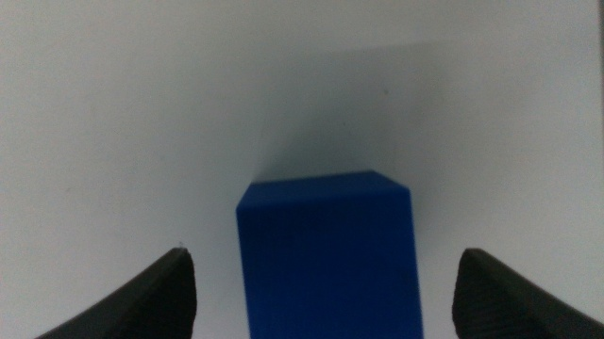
> For the fingertips to meet the blue cube @ (326, 253), what sideways, vertical and forward/back shift is required?
Right 0.001 m / up 0.012 m / back 0.003 m.
